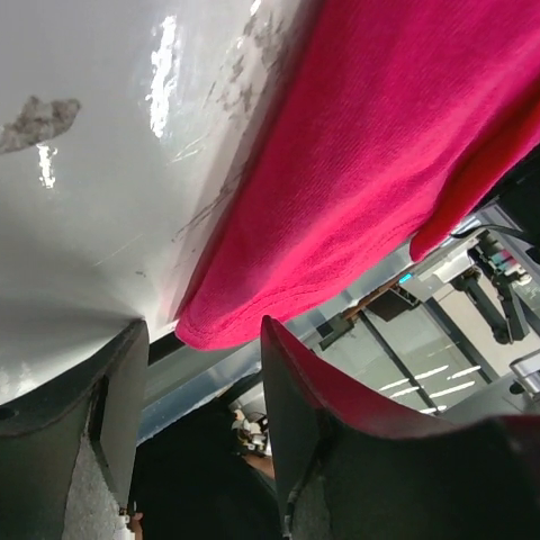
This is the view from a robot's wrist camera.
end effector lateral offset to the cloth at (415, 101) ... 4.0cm right.
